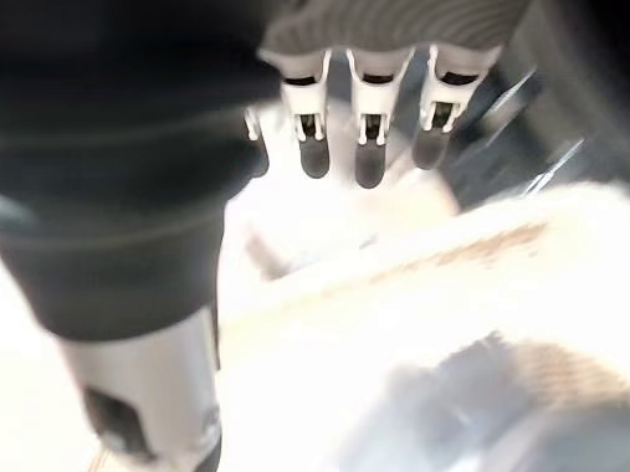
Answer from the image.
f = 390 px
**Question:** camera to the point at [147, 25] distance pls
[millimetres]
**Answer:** 48

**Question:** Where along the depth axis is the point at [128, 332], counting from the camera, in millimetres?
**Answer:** 68

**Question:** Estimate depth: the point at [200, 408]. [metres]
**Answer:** 0.082

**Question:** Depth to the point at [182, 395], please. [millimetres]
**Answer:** 78

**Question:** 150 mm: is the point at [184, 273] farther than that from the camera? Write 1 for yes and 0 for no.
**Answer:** 0

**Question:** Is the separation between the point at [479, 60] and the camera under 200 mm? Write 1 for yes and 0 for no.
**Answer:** 1

